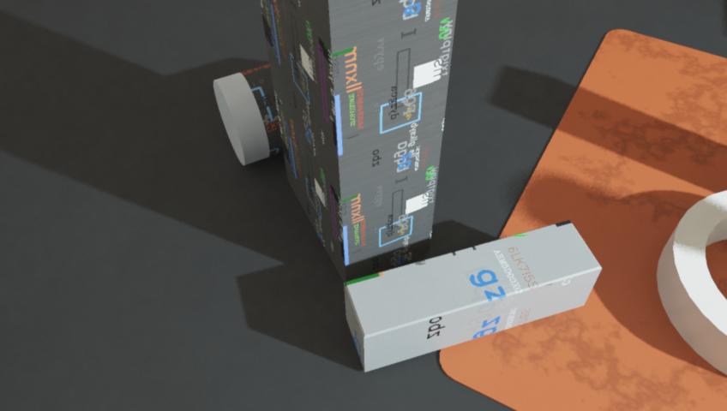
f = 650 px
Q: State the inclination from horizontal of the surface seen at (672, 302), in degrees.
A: 90
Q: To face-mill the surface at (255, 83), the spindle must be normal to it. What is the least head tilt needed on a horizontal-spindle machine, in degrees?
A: 82
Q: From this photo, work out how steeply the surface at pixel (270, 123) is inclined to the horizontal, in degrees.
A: 64
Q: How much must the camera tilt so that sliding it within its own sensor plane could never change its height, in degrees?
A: 39
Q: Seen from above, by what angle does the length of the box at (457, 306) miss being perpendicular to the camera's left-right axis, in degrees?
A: 73
